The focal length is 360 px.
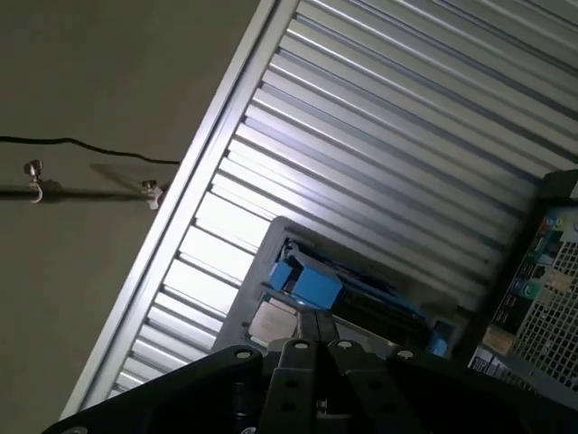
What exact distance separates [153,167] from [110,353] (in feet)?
2.852

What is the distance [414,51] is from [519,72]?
114mm

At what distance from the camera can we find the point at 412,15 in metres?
0.369

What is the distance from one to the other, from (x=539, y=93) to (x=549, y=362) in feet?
0.881

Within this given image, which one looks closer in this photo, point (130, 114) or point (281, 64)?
point (281, 64)

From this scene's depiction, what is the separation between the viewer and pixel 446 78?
1.217 ft

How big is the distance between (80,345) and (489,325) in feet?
4.137

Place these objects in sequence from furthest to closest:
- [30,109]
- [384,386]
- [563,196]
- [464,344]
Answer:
[30,109]
[464,344]
[563,196]
[384,386]

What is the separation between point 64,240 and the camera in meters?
1.166

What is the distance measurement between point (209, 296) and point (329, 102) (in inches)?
9.39

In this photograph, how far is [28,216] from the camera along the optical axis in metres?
1.159

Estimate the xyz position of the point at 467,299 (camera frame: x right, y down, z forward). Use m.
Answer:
(0.190, 0.084, 0.379)

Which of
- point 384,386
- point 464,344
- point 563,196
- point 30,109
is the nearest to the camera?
point 384,386

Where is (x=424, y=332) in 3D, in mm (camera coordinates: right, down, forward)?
(85, 70, 224)

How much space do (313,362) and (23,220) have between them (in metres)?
1.377

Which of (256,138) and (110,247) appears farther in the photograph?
(110,247)

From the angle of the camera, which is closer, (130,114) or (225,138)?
(225,138)

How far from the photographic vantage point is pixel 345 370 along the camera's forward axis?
0.324ft

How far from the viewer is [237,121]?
370 millimetres

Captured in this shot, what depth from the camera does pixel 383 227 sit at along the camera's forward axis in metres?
0.376

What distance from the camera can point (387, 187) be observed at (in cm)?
37.4

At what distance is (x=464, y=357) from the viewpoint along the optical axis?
1.202 ft

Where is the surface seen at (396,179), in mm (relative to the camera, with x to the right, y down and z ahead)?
(113, -44, 374)
